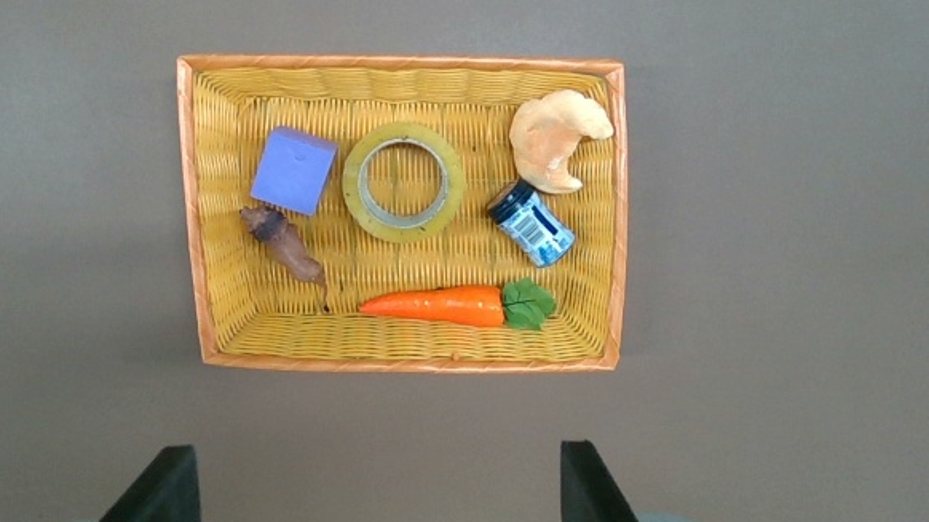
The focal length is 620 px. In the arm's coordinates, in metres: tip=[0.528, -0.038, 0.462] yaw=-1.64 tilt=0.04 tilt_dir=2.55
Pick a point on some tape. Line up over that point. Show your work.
Tape: pixel (388, 225)
Where the gripper would land: (414, 224)
Error right in the picture: about -0.025 m
Error up in the picture: about -0.001 m
Picture right, in the arm's axes = (cos(yaw), sin(yaw)) = (cos(-1.64), sin(-1.64)) = (-0.069, -0.998)
Picture up, in the arm's axes = (-sin(yaw), cos(yaw)) = (0.998, -0.069)
Move = error right * picture right + error up * picture up = -0.025 * (-0.069, -0.998) + (-0.001) * (0.998, -0.069) = (0.001, 0.025) m
New position = tip + move = (0.528, -0.038) + (0.001, 0.025) = (0.529, -0.013) m
Distance to move = sqrt(0.001^2 + 0.025^2) = 0.025 m
Lined up to begin with (within 0.02 m)? 0.025 >= 0.02, so no
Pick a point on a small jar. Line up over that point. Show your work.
Small jar: pixel (519, 209)
Where the gripper would land: (414, 224)
Error right in the picture: about 0.097 m
Error up in the picture: about 0.013 m
Picture right, in the arm's axes = (cos(yaw), sin(yaw)) = (cos(-1.64), sin(-1.64)) = (-0.069, -0.998)
Picture up, in the arm's axes = (-sin(yaw), cos(yaw)) = (0.998, -0.069)
Move = error right * picture right + error up * picture up = 0.097 * (-0.069, -0.998) + 0.013 * (0.998, -0.069) = (0.006, -0.098) m
New position = tip + move = (0.528, -0.038) + (0.006, -0.098) = (0.534, -0.136) m
Distance to move = sqrt(0.006^2 + (-0.098)^2) = 0.098 m
Lined up to begin with (within 0.02 m)? 0.098 >= 0.02, so no
